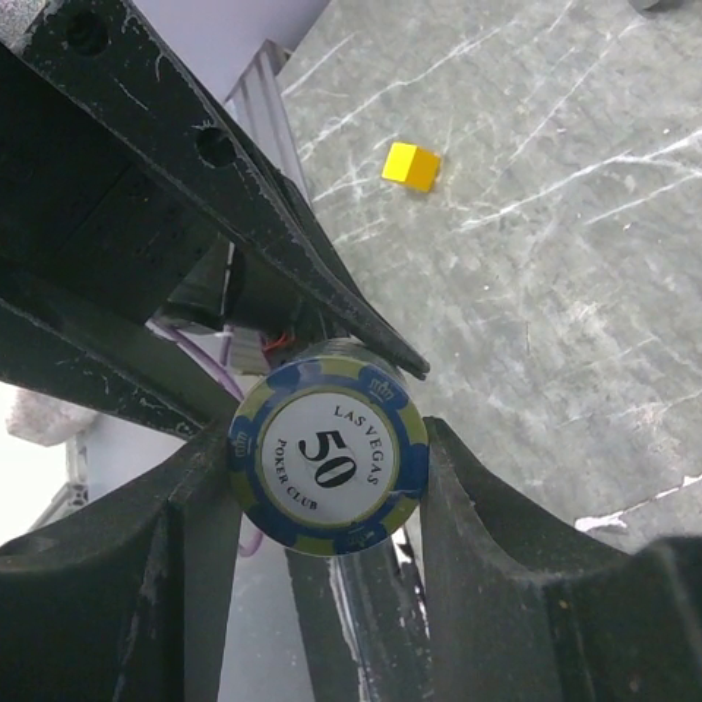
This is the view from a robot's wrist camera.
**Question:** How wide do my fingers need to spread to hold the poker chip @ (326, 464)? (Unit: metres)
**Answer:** Best guess: 0.039 m.

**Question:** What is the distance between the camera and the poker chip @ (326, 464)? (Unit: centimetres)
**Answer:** 12.4 cm or so.

